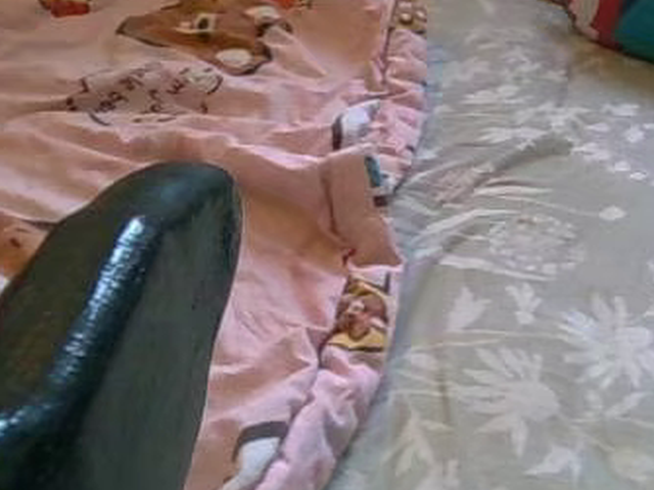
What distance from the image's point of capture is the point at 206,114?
0.803 meters

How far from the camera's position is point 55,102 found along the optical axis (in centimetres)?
81.9

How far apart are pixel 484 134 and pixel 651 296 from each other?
10.52 inches

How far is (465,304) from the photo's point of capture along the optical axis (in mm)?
621

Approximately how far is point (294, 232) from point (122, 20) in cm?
46.6

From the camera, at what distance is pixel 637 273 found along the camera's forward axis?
0.642 metres

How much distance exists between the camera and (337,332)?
22.55 inches

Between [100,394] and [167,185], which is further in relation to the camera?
[167,185]

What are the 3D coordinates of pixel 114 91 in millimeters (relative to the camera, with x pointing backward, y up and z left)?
(-830, 157, 213)

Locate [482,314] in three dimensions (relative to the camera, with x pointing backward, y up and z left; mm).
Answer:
(-611, -55, -123)

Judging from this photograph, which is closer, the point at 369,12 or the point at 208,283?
the point at 208,283

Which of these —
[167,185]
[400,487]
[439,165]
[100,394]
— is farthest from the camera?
[439,165]

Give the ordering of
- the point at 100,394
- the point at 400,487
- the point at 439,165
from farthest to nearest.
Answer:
the point at 439,165 > the point at 400,487 > the point at 100,394

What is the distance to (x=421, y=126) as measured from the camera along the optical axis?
81.5 centimetres

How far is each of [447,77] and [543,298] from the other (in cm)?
37.6

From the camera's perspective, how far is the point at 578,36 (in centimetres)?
98.0

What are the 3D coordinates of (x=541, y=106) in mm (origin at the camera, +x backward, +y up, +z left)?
(-853, 155, -240)

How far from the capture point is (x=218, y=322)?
0.334 feet

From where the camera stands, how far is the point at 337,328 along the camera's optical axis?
57.6 cm

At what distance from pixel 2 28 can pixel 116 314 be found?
0.982 metres

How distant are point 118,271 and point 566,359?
21.46 inches

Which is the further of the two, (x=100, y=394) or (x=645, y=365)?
(x=645, y=365)

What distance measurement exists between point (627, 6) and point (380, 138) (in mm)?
371
